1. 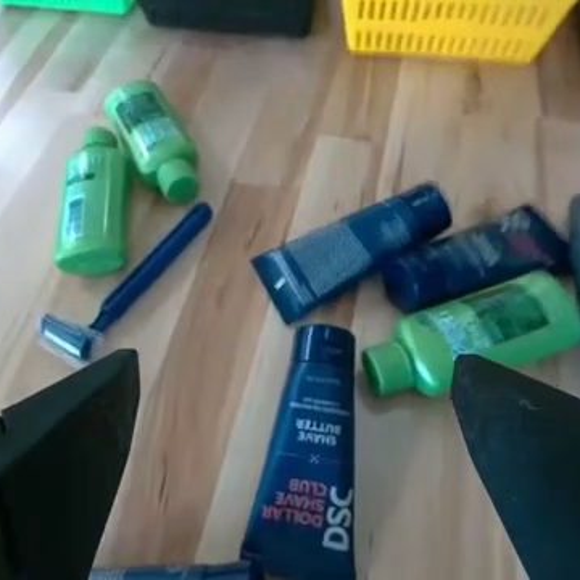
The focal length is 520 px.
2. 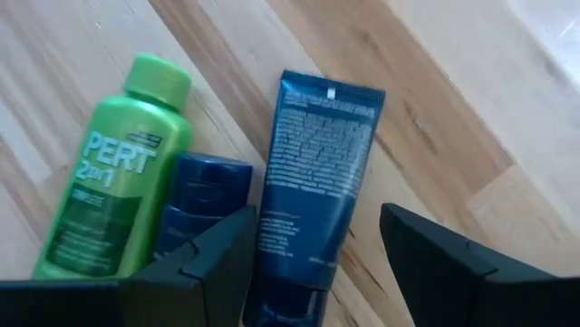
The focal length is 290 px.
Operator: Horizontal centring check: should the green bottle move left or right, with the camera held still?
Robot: right
